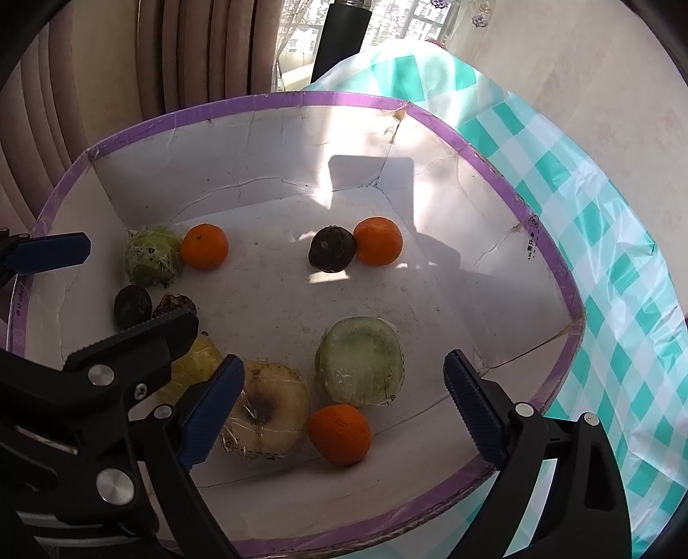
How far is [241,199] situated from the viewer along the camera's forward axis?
0.803 feet

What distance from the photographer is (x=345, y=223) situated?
0.26 meters

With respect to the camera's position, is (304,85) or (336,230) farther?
(304,85)

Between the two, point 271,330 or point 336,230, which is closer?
point 271,330

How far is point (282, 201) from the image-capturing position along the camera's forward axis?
0.26 m

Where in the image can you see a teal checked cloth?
(623, 266)

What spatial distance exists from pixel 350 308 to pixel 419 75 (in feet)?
0.83

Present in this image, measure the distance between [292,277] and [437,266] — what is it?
0.14 m

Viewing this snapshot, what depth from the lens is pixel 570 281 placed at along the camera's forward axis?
5.01 inches

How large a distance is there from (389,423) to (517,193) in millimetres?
197

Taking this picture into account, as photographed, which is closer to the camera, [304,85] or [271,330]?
[271,330]

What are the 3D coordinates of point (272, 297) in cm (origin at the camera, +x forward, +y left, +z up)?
(21.0, 6.0, -1.0)

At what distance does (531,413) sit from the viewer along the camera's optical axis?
0.207 feet

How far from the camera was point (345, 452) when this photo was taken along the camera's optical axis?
123 mm

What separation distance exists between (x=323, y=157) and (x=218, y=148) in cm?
10.3

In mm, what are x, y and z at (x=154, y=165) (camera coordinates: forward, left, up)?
(165, 164, 102)

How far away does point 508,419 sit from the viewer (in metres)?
0.07

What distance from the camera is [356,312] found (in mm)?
218
